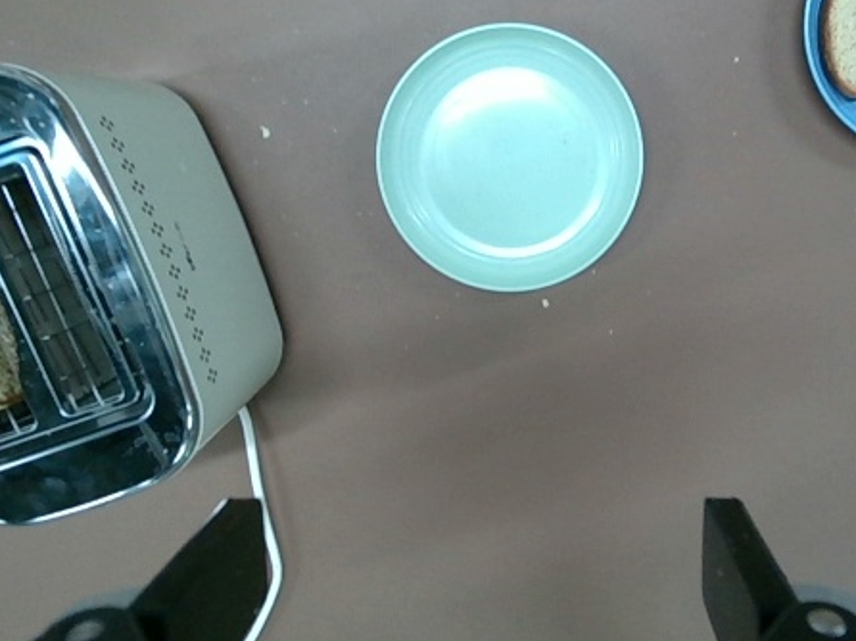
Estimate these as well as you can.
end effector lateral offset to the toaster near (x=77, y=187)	Left 0.23 m.
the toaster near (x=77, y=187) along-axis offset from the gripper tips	0.23 m.
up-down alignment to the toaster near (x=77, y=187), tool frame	Up 0.07 m.
